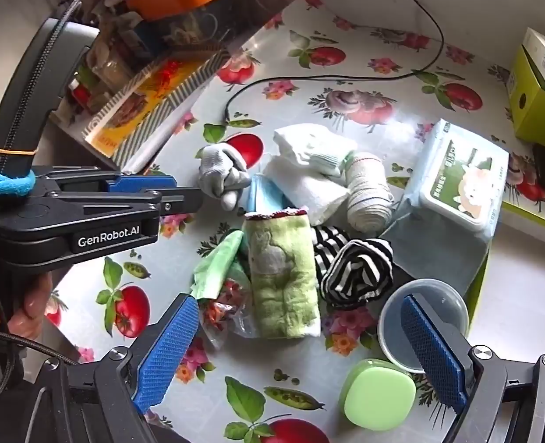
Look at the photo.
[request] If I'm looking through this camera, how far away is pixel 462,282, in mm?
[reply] 182 mm
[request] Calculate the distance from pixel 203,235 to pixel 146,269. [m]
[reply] 0.092 m
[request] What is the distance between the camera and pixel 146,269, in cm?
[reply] 31.6 cm
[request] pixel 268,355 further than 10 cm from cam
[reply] yep
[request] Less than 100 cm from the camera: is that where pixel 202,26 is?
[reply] yep
